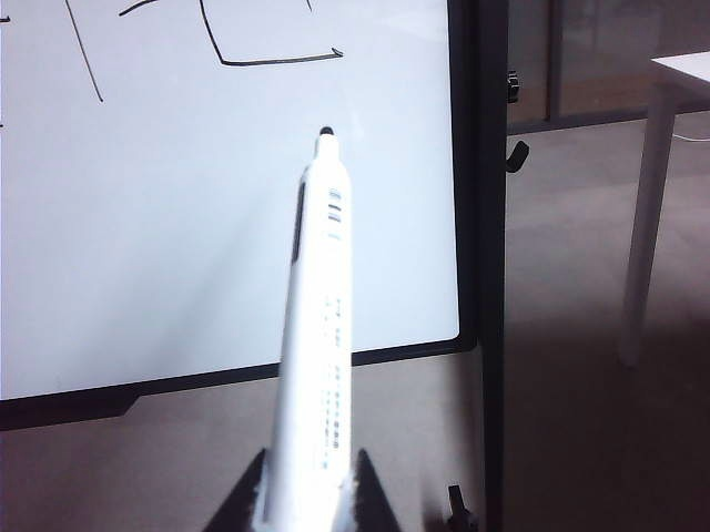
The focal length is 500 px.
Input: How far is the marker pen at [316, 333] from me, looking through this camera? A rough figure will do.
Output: approximately 0.10 metres
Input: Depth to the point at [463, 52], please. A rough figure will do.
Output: approximately 0.35 metres
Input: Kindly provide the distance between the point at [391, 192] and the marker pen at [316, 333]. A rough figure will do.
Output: approximately 0.31 metres
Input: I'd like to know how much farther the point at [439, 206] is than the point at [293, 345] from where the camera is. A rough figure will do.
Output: approximately 0.31 metres
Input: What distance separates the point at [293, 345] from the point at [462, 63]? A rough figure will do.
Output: approximately 0.31 metres
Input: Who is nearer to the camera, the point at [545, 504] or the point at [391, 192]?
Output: the point at [391, 192]
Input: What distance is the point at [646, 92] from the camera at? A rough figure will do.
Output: approximately 3.04 metres
